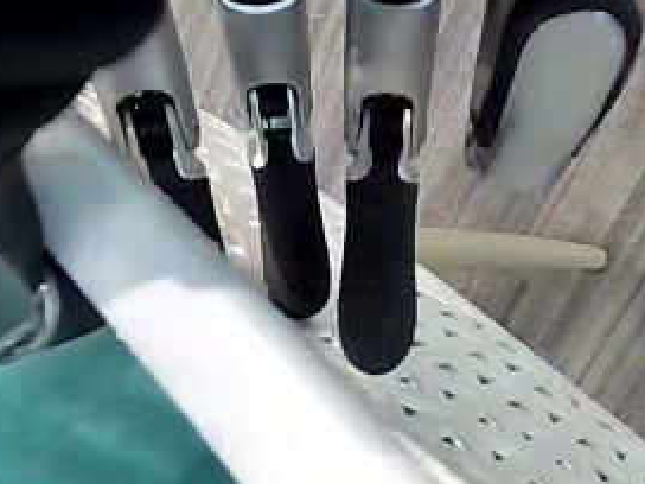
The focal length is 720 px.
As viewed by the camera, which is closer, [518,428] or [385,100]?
[385,100]

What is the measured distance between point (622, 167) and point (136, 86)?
2.091ft

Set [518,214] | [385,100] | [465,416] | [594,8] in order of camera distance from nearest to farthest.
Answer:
[594,8]
[385,100]
[465,416]
[518,214]

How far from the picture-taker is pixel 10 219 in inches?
3.06

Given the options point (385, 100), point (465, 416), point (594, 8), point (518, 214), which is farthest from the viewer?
point (518, 214)

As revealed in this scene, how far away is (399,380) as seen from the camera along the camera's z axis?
151 millimetres

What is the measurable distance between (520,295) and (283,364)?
0.688 m

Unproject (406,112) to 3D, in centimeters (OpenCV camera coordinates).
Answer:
(1.3, -2.0, 10.9)

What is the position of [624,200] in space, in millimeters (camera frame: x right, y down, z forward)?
(285, -39, 656)

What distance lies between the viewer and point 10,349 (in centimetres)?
8.9

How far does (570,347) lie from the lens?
2.254ft

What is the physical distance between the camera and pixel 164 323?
0.288 ft

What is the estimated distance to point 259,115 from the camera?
0.128m

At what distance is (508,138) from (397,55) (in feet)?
0.070

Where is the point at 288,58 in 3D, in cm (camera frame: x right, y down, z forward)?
(-0.6, -3.2, 12.4)

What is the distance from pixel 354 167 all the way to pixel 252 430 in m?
0.047

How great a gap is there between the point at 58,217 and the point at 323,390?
0.040 metres

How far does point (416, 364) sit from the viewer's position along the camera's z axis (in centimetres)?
15.9

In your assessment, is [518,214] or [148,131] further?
[518,214]

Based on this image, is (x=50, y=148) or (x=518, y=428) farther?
(x=518, y=428)

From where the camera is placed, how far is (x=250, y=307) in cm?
8.9

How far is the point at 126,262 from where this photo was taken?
0.091 m
